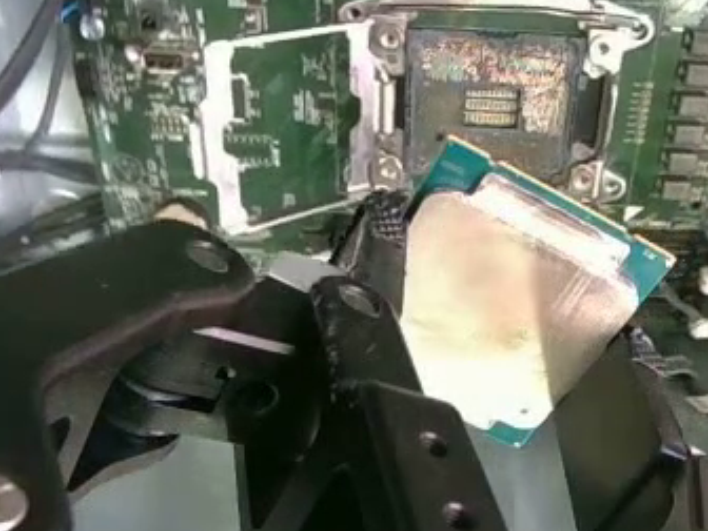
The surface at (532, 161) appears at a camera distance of 29.8 centimetres.
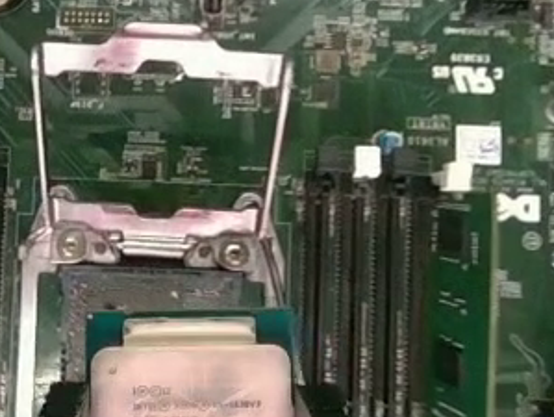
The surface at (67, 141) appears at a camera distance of 21.0 centimetres.
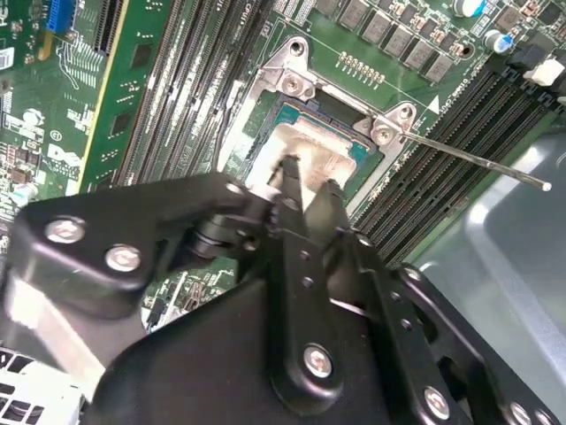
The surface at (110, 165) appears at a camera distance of 15.6 centimetres.
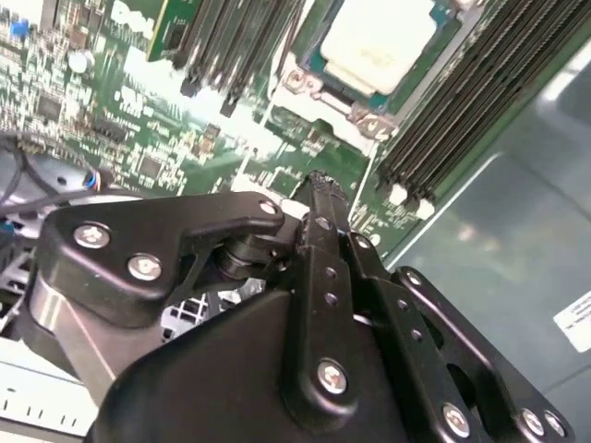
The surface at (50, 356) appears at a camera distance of 7.5 centimetres.
